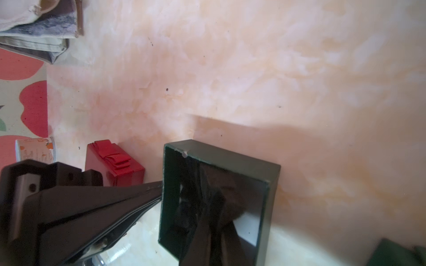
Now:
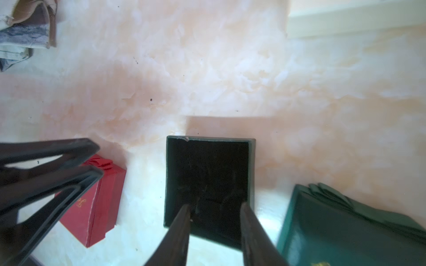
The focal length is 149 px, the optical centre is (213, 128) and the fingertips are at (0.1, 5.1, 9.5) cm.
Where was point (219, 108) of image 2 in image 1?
[252, 102]
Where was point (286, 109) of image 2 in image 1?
[374, 107]
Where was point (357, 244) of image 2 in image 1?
out of view
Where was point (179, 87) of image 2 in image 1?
[198, 72]
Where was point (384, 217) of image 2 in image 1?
out of view
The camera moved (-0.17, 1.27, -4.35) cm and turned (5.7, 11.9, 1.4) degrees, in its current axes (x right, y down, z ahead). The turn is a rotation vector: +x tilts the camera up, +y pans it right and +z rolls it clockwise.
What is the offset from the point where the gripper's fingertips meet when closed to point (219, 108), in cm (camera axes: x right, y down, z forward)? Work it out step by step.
Match in image 1: (252, 102)
Lens distortion: small
Corrected for the turn = (252, 102) rotated by (-5.7, -11.9, -1.4) degrees = (219, 117)
Parallax in y = 117 - 108 = 9 px, too small to triangulate
Depth by eye ≈ 15.7 cm
Right of the camera = (x - centre x) · depth / focal length = (219 - 213) · 15.7 / 149 = 0.6 cm
Down from the camera = (y - centre y) · depth / focal length = (108 - 128) · 15.7 / 149 = -2.1 cm
From the fingertips = (right, down, depth) - fingertips = (0.6, -2.1, 15.7) - (0.1, 5.1, 9.5) = (0.5, -7.2, 6.2) cm
Between the fingers? no
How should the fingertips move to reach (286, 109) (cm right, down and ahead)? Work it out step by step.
Match in image 1: (374, 107)
Lens distortion: small
Corrected for the turn = (374, 107) rotated by (-5.7, -11.9, -1.4) degrees = (317, 121)
Parallax in x = 317 - 286 = 31 px
Pixels from centre = 317 - 213 = 104 px
Depth = (focal length · move right - pixels from centre · move ahead) / parallax = (149 · (-0.17) - 104 · (-4.35)) / 31 = (-25.33 - (-452.4)) / 31 = 427.07 / 31 = 13.8 cm
Right of the camera ≈ 6.7 cm
Down from the camera ≈ -1.6 cm
From the fingertips = (right, down, depth) - fingertips = (6.7, -1.6, 13.8) - (0.1, 5.1, 9.5) = (6.6, -6.7, 4.3) cm
Between the fingers? no
